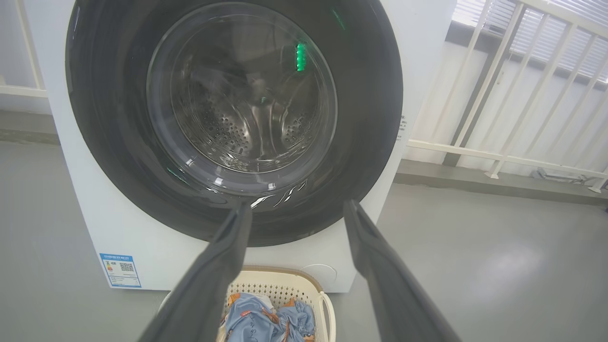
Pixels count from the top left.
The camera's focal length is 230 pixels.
<question>What's the as-the-crow-flies distance from the spot at pixel (x=163, y=222) to the low kerb seen at (x=475, y=190) (meters)?</question>
<answer>approximately 1.74 meters</answer>
<question>Guess how far the white railing seen at (x=498, y=90) is from the lens. In meters, please.</question>
<answer>approximately 1.35 meters</answer>
<question>What's the range from the camera to the spot at pixel (x=475, y=325) (meters)?</question>
<answer>approximately 0.64 meters</answer>
<question>Of the two, the spot at pixel (x=307, y=23) and the low kerb seen at (x=475, y=190), which one is farther back?</question>
<answer>the low kerb seen at (x=475, y=190)</answer>
